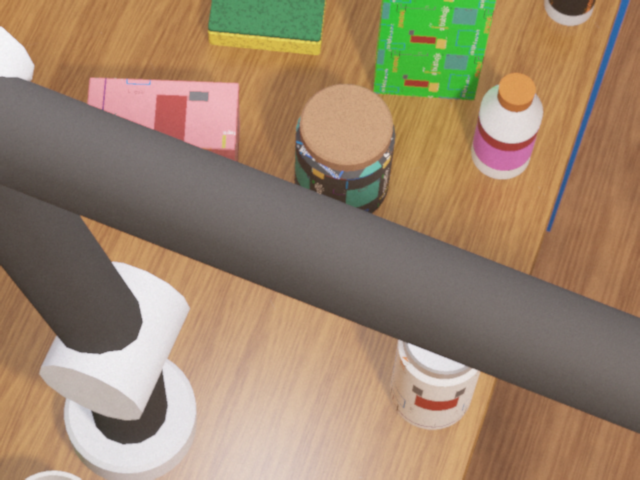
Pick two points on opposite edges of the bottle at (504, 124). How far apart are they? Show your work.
True span ≈ 5.0 cm
Edges: (478, 118), (536, 133)
Apparent span = sqrt((536 - 478)^2 + (133 - 118)^2) = 60 px
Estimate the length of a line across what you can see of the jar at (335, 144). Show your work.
True span ≈ 8.0 cm
Edges: (295, 139), (392, 153)
Apparent span = sqrt((392 - 295)^2 + (153 - 139)^2) = 98 px
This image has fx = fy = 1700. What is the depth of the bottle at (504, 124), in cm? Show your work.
Depth = focal length * true span / apparent span = 1700 * 5.0 / 60 = 141.7 cm
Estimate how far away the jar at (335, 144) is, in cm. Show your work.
Depth = focal length * true span / apparent span = 1700 * 8.0 / 98 = 138.8 cm
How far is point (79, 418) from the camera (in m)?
1.33
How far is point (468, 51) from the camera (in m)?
1.44
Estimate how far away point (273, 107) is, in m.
1.50
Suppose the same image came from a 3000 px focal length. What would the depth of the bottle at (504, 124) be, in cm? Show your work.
Depth = focal length * true span / apparent span = 3000 * 5.0 / 60 = 250.0 cm
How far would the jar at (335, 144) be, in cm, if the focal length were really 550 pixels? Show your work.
Depth = focal length * true span / apparent span = 550 * 8.0 / 98 = 44.9 cm
